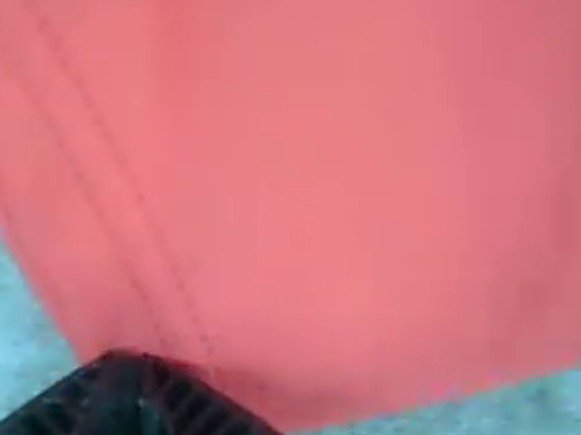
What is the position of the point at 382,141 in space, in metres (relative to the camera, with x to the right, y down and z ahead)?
(0.012, -0.010, 0.116)

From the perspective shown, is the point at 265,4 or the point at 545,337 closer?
the point at 265,4

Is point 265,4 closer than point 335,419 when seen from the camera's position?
Yes

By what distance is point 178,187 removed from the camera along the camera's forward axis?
0.376ft

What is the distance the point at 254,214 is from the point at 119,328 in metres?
0.027

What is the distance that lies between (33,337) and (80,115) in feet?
0.116

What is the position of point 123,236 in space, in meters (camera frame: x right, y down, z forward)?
(-0.024, 0.003, 0.116)

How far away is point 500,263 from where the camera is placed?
0.407ft

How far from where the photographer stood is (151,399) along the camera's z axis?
0.112 m

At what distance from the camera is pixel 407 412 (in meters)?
0.132

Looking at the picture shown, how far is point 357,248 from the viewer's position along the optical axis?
12.0 cm

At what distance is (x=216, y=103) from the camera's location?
0.111 metres

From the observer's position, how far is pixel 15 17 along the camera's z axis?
0.342ft

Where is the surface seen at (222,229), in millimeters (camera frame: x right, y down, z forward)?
(-10, 2, 118)

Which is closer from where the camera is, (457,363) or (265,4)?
(265,4)

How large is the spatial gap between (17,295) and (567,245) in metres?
0.081

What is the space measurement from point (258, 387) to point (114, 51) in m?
0.055

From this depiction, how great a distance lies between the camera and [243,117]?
0.369 ft

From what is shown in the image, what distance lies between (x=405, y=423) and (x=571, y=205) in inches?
1.64

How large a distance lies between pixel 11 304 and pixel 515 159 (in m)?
0.075

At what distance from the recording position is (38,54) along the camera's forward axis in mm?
106
